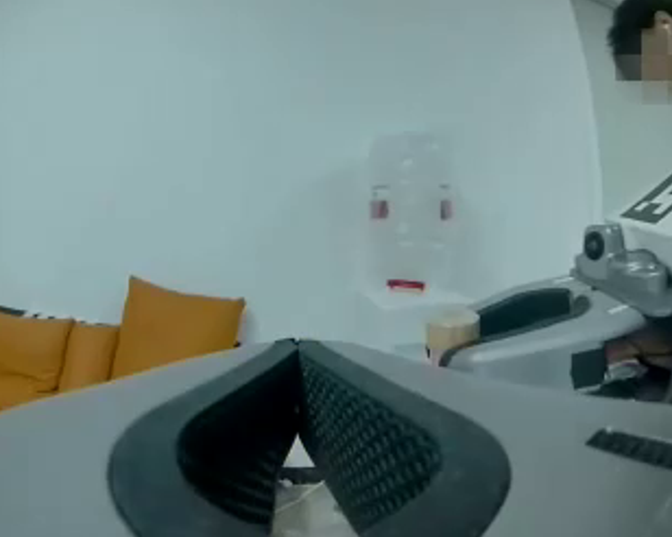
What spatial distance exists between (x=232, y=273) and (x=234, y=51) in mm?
886

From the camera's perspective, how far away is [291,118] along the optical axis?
3.801ft

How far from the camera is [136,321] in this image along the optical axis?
3.397 ft

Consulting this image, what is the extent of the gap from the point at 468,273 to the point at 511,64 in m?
1.027

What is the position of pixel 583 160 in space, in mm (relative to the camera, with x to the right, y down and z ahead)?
(1315, -493, 1480)

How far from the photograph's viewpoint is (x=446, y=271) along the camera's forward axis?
1.065 metres

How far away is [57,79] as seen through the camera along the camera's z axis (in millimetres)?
927

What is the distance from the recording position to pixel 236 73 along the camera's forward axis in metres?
1.086

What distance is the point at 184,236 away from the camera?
1.149 meters

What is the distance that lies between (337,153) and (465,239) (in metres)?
0.655

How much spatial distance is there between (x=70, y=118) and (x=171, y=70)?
18.48 inches

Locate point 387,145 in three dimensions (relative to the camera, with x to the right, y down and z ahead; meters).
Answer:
(0.173, -0.391, 1.010)

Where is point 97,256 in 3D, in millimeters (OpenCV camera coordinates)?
(-912, -7, 1091)

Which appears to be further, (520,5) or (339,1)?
(520,5)

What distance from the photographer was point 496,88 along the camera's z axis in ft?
4.320

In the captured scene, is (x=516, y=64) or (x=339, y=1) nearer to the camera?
(x=339, y=1)

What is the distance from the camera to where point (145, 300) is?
1071 mm

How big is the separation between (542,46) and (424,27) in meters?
0.712

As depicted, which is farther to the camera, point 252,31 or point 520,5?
point 520,5

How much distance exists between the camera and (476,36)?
1.261 m

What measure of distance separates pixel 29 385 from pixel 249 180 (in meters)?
1.083
